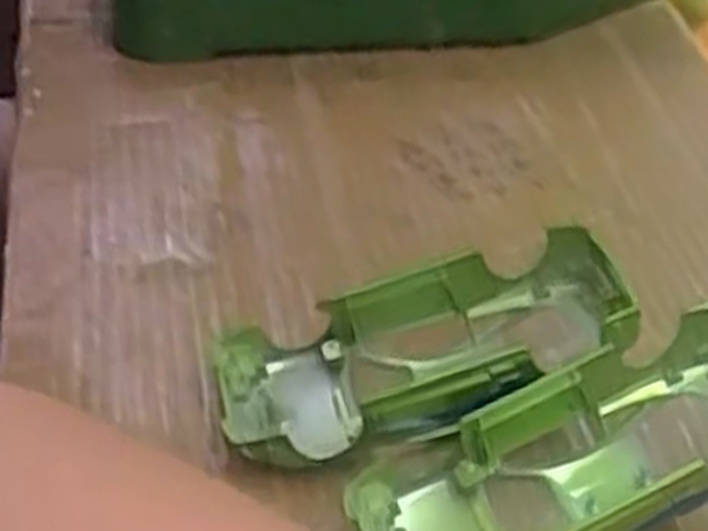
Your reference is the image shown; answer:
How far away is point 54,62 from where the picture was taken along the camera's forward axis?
0.609 m

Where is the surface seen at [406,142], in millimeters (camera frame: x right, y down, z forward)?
(22, -51, 532)

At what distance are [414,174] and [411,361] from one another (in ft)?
0.370

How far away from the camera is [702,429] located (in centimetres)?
40.2

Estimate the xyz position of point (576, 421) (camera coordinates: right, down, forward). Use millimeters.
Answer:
(69, 48, 391)

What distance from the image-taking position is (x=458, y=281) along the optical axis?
16.55 inches

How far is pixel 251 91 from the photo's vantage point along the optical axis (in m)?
0.567

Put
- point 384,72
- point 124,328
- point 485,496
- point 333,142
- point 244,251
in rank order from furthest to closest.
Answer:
1. point 384,72
2. point 333,142
3. point 244,251
4. point 124,328
5. point 485,496

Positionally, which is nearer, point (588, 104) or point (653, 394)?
point (653, 394)

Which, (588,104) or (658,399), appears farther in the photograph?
(588,104)

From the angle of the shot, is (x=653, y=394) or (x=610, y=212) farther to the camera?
(x=610, y=212)

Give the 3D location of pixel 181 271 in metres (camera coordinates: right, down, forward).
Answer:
(-0.061, 0.002, 0.466)

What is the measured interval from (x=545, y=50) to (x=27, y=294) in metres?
0.282

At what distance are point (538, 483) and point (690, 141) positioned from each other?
228 mm

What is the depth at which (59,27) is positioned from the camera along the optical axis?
2.067 ft

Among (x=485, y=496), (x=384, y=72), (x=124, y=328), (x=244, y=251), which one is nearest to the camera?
(x=485, y=496)

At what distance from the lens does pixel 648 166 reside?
1.795ft

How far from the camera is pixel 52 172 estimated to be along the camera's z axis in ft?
1.719

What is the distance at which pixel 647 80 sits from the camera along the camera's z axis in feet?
1.952

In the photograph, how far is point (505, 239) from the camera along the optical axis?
0.507 metres

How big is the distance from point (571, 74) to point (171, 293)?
0.805ft

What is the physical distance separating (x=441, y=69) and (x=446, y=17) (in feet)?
0.081

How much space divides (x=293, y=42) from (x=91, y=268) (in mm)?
174
